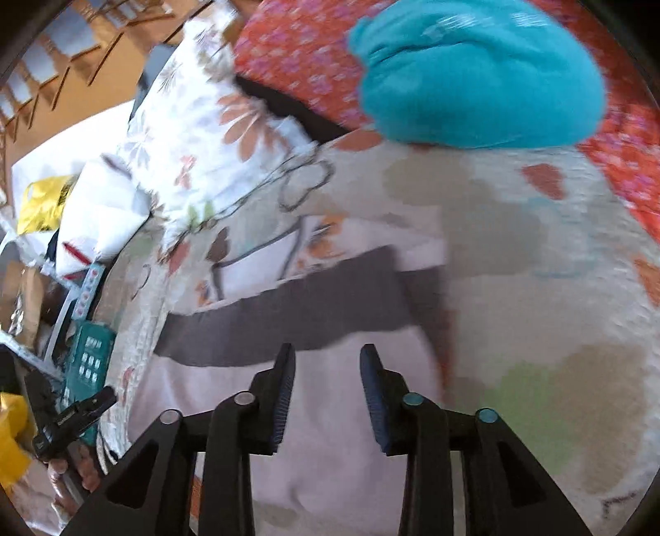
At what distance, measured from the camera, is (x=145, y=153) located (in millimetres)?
429

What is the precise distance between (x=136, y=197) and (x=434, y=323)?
0.89 metres

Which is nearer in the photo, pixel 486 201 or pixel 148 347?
pixel 486 201

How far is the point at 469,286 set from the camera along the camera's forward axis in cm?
19.2

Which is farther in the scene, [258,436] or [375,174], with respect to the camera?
[375,174]

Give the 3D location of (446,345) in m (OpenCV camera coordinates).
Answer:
(0.094, 0.049, 0.179)

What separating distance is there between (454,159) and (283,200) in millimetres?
264

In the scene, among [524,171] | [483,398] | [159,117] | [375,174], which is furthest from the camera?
[159,117]

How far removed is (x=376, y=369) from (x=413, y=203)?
0.22 metres

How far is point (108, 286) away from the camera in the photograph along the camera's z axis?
1.942 ft

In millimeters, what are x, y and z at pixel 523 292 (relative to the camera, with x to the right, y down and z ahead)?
(163, 7, 163)

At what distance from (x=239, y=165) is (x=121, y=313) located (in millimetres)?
540

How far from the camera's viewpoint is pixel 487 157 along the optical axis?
234 millimetres

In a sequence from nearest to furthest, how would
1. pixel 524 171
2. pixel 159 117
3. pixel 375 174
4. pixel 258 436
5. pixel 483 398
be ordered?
pixel 258 436, pixel 483 398, pixel 524 171, pixel 375 174, pixel 159 117

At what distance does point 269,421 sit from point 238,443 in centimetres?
1.5

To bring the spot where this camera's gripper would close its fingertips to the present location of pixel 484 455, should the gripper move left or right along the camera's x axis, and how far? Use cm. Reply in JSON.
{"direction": "right", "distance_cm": 4.3}

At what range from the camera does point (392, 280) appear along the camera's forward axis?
22.6 cm

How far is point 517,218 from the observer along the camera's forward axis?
0.19 m

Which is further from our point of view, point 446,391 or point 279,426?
point 446,391

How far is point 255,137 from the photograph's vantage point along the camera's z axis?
0.39 meters

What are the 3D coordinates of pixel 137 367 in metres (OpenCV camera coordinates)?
(-0.383, 0.172, 0.388)

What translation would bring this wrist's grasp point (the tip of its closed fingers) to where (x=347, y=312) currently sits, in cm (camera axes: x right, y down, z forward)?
(1.8, -1.0, 9.7)

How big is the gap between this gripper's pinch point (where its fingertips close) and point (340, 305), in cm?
10.6

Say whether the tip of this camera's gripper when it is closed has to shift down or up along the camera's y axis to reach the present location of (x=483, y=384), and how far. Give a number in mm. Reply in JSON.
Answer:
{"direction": "down", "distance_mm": 37}

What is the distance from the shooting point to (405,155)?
0.30 meters

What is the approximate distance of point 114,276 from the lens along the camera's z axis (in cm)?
61.4

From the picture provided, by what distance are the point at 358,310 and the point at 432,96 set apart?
248 millimetres
